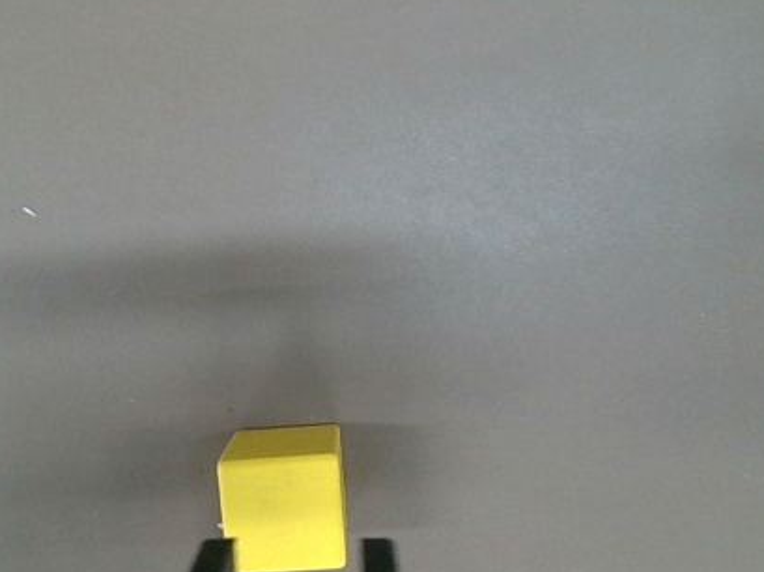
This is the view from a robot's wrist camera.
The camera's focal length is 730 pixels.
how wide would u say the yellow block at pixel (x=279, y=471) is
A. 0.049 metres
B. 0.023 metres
A. 0.049 metres
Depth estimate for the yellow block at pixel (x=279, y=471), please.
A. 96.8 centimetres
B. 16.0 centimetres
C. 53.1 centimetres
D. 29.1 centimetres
D. 29.1 centimetres
